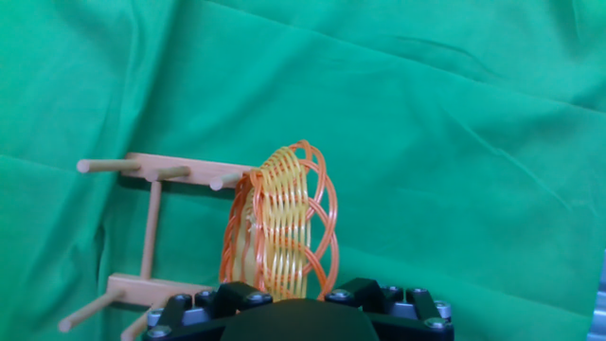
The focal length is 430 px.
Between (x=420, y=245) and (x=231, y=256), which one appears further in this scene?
(x=420, y=245)

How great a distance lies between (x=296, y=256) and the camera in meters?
0.27

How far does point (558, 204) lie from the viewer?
402 mm

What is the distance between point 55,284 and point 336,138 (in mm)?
296

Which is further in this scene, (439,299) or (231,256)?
(439,299)

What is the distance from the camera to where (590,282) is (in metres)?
0.40

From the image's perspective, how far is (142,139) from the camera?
0.40 meters

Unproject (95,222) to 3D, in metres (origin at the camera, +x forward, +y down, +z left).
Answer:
(0.397, 0.051, 0.195)

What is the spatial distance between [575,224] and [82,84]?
474mm

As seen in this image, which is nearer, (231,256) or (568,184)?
(231,256)

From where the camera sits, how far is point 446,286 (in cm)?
40.5

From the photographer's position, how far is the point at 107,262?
1.308 feet

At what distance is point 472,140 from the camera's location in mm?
401

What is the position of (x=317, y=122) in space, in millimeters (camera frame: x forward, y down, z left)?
(401, -41, -11)

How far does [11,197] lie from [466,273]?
430 mm

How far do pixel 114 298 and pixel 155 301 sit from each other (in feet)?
0.12

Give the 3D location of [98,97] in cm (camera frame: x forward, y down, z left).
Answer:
(39.4, -6.4, 19.1)

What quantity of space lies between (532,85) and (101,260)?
430mm

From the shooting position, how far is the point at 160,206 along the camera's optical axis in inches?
15.82

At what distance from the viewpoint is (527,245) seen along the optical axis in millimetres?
404

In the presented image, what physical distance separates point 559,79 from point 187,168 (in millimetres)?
350
